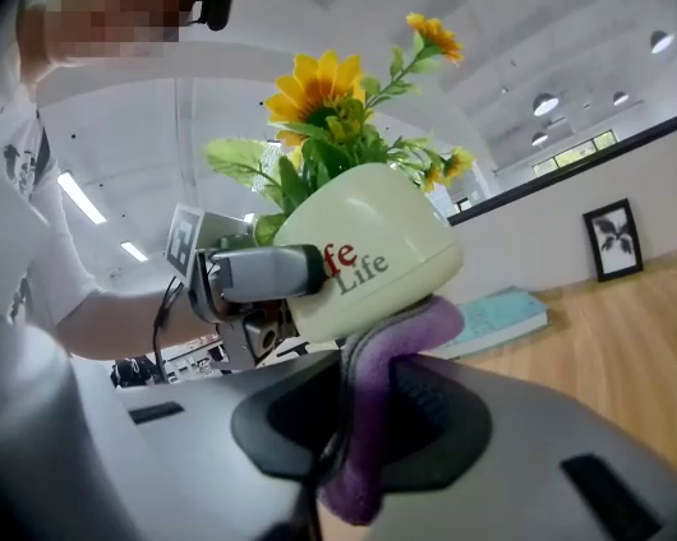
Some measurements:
The 3D distance between the point at (480, 299) and the purple cloth at (371, 416) comes to 459mm.
Judging by eye, the purple cloth at (371, 416) is 94mm from the camera.
The distance from the camera to the point at (217, 319) is 145mm.
